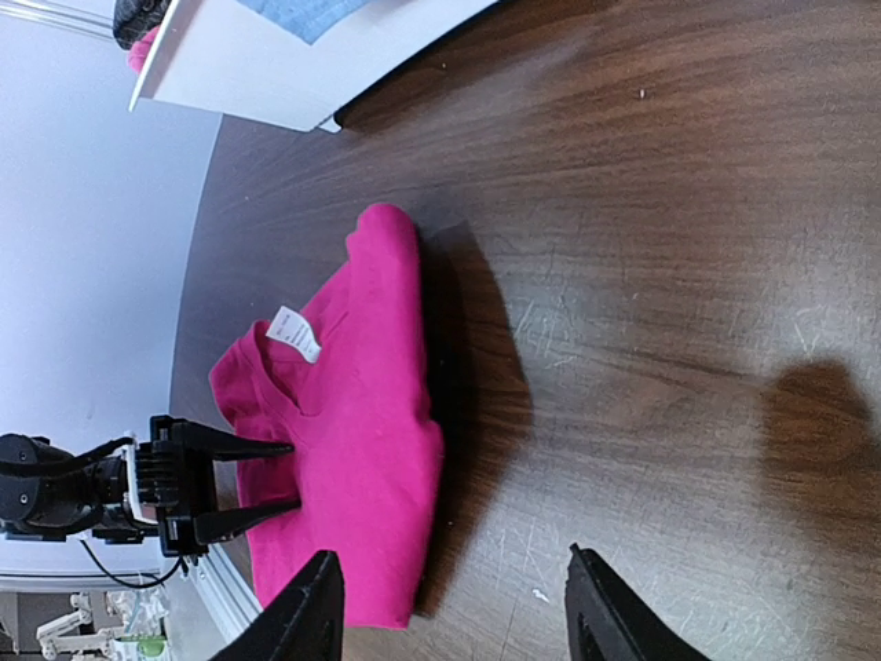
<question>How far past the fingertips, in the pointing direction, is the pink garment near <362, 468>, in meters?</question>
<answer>The pink garment near <362, 468>: 0.12 m.</answer>
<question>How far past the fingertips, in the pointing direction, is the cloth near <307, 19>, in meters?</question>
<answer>The cloth near <307, 19>: 0.17 m.</answer>
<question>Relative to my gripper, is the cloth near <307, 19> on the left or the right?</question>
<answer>Left, judging by the image.</answer>
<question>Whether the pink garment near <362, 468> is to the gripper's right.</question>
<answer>no</answer>
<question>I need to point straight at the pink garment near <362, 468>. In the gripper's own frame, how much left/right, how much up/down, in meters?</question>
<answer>Move 0.05 m left and 0.07 m down.</answer>
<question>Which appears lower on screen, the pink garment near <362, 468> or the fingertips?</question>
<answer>The fingertips are lower in the photo.</answer>
